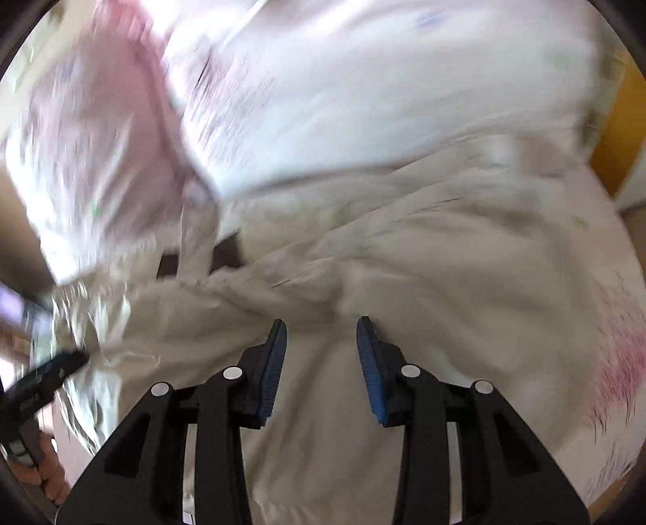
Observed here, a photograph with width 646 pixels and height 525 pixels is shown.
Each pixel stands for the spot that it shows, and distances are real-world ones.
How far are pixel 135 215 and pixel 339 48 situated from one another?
1.009ft

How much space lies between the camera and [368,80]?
155 mm

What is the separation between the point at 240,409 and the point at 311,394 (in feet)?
0.206

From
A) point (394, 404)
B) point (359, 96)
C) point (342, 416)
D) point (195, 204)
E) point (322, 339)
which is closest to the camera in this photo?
point (394, 404)

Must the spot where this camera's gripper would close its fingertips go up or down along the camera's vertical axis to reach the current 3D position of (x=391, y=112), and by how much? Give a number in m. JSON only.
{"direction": "up", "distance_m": 0.161}

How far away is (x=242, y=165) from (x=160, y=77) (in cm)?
17.0

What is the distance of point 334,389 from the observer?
0.116 metres

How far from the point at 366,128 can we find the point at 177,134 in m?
0.230

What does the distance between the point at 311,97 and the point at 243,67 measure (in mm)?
69

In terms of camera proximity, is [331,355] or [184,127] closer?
[331,355]

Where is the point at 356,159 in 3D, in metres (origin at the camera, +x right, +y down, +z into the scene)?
(0.034, -0.096, 0.217)

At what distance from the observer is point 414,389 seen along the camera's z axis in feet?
0.223

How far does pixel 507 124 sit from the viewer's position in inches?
6.20

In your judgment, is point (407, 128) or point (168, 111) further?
point (168, 111)

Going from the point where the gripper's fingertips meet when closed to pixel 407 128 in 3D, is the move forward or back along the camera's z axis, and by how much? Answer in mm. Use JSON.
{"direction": "forward", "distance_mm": 55}

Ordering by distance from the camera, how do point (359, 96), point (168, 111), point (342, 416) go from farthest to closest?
point (168, 111) > point (359, 96) > point (342, 416)

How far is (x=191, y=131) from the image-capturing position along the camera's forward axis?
9.10 inches

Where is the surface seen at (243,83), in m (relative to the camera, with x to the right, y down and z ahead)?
(-0.067, -0.157, 0.169)

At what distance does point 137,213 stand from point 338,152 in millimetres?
267

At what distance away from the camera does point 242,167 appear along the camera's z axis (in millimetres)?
241

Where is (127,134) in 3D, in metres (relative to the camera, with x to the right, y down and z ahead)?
(-0.233, -0.155, 0.204)

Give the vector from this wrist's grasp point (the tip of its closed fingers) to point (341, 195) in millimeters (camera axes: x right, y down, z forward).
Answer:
(15, -89, 59)

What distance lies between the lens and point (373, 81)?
0.155 m

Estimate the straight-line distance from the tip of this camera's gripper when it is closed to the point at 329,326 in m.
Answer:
0.009

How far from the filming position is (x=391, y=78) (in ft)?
0.491

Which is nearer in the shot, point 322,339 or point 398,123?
point 322,339

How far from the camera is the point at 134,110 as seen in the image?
0.630ft
